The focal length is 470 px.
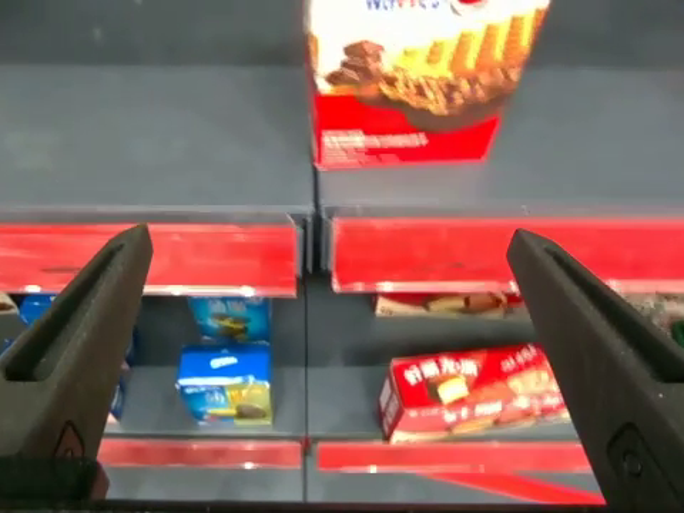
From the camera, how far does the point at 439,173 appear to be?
26.0 centimetres

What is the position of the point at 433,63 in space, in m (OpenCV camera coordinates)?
(0.041, -0.088, 0.215)

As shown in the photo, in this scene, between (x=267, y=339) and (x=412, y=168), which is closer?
(x=412, y=168)

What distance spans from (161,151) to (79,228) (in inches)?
2.54

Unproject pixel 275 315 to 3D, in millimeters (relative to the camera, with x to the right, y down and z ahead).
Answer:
(-96, 85, 663)

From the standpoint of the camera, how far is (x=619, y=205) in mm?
254

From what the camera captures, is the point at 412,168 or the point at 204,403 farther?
the point at 204,403

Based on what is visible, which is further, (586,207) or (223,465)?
(223,465)

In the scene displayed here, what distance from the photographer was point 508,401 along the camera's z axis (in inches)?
20.01

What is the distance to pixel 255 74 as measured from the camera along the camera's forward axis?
31.2 cm

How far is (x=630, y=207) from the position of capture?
0.254 m

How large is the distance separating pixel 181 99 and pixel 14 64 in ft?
0.432

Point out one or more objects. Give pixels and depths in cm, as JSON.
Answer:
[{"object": "white-and-red wafer box", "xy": [423, 79], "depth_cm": 22.1}]

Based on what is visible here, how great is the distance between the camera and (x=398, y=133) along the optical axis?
0.800 feet

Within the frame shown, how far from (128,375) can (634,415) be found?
0.617 metres

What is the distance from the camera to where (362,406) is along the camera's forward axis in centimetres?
59.5

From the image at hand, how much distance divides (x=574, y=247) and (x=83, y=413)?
0.800ft

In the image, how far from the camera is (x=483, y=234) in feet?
0.803
